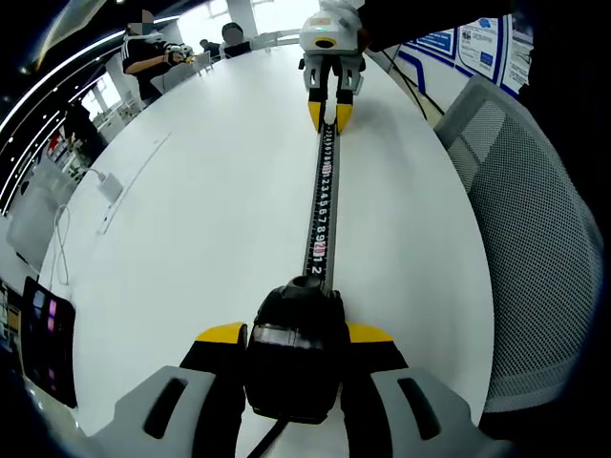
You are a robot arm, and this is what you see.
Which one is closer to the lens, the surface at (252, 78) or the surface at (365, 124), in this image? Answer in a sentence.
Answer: For the surface at (252, 78) versus the surface at (365, 124), closer to the camera is the surface at (365, 124).
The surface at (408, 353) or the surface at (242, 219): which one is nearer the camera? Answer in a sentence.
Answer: Of the surface at (242, 219) and the surface at (408, 353), the one nearer the lens is the surface at (408, 353).
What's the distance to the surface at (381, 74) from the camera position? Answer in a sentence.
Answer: Judging by eye, the surface at (381, 74) is 460 mm from the camera.
